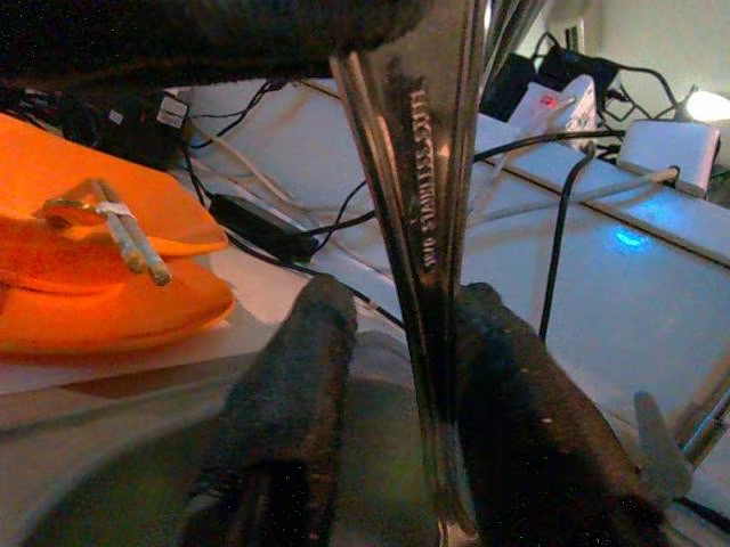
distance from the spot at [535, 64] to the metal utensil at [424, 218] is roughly 54.3 centimeters
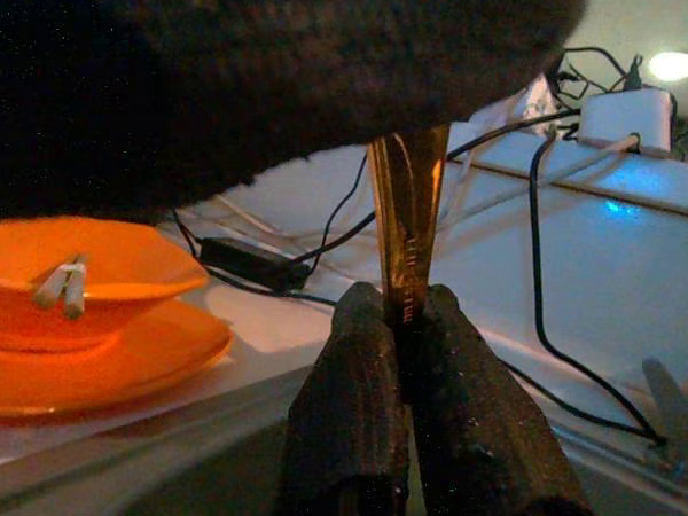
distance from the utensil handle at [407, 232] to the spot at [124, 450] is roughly 21.4 centimeters
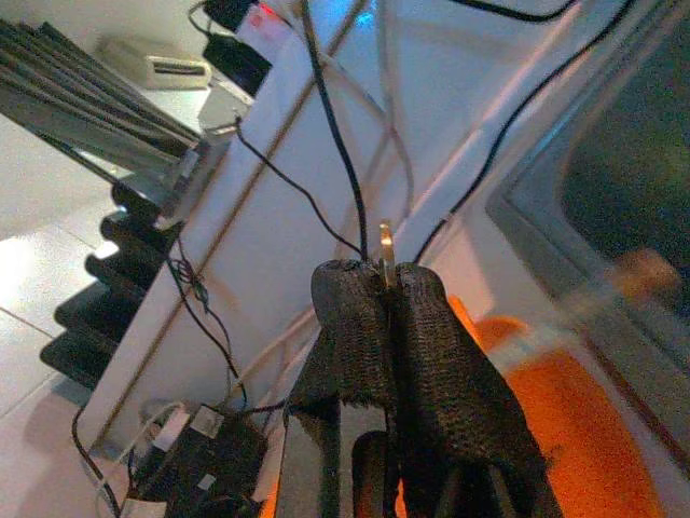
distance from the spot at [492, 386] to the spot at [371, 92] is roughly 40.7 centimeters
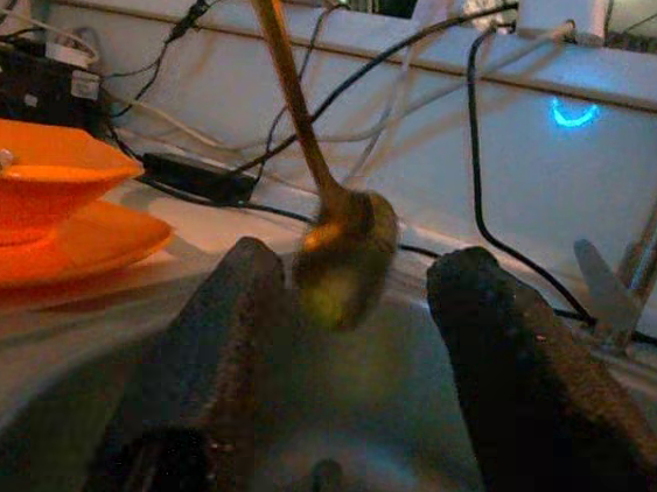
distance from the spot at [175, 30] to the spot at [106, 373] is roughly 44.5 centimeters
